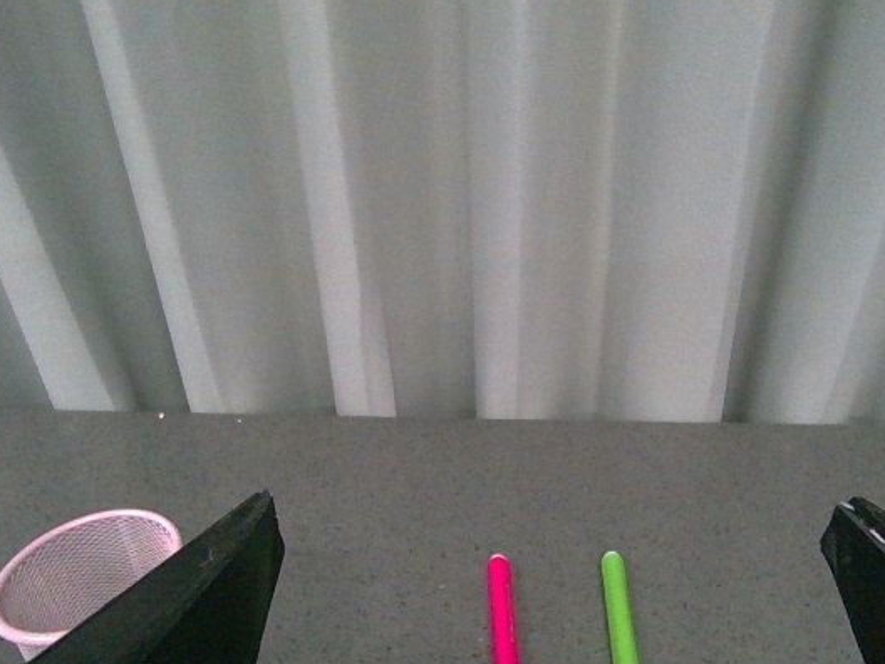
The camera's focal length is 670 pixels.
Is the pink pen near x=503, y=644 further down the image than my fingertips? Yes.
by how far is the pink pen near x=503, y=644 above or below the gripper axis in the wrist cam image Down 288 mm.
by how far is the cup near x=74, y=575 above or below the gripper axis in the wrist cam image Down 214 mm.
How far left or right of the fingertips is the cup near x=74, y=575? Left 238 mm.
